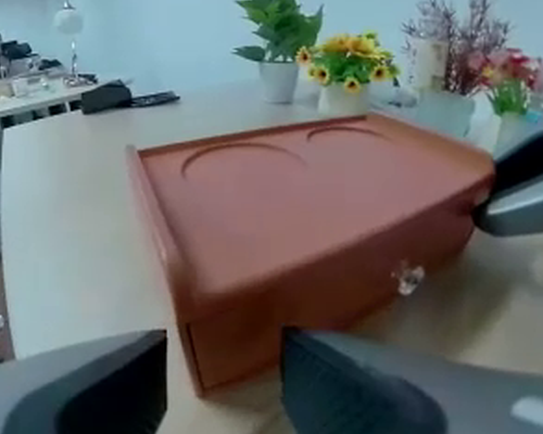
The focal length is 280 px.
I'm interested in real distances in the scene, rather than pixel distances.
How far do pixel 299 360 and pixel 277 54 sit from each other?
2.284 feet

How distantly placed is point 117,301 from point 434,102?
1.491 ft

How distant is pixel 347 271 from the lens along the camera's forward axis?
12.7cm

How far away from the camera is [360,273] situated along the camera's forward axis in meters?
0.133

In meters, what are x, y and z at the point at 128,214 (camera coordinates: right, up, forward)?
(-0.138, 0.002, 0.249)

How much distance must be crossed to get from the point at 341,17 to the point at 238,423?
117.4 cm

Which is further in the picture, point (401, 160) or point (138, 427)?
point (401, 160)

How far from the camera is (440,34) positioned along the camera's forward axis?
14.85 inches

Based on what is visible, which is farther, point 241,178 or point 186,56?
point 186,56

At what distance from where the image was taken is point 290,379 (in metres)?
0.097

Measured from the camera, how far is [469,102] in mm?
349

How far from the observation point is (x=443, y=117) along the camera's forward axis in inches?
14.65

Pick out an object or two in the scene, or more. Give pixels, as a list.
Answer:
- small knob [410,277]

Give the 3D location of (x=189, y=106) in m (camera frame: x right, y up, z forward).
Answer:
(-0.191, 0.266, 0.621)

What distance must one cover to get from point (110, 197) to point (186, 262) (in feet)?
0.724

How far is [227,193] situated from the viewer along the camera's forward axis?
0.132 m

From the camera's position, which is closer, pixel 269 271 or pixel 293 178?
pixel 269 271

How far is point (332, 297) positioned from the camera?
13.0 cm
